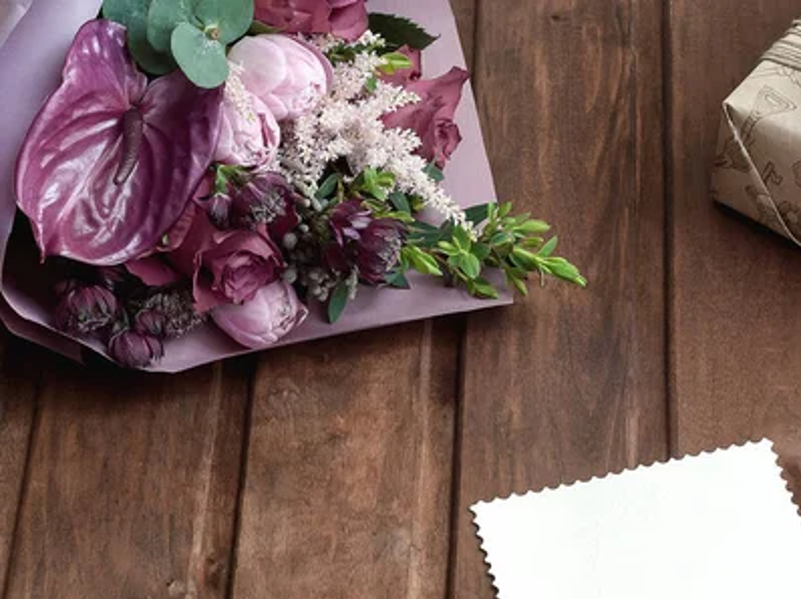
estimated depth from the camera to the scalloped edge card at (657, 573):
1.20 m
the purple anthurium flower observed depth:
1.16 m
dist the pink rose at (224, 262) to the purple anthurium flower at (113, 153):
0.07 m
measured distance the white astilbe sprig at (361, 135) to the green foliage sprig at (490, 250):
0.09 m
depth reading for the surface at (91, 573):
1.20 m
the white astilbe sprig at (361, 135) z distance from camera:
1.21 m
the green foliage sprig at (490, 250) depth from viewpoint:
1.25 m
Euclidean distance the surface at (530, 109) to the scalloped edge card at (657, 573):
0.31 m
